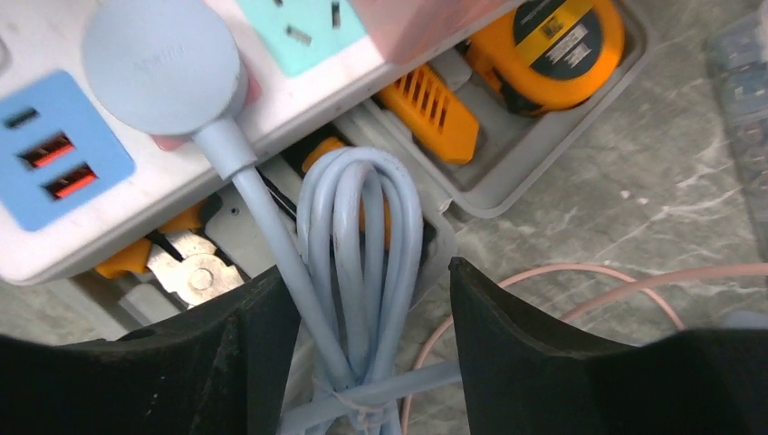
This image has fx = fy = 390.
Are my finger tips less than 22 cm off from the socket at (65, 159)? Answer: yes
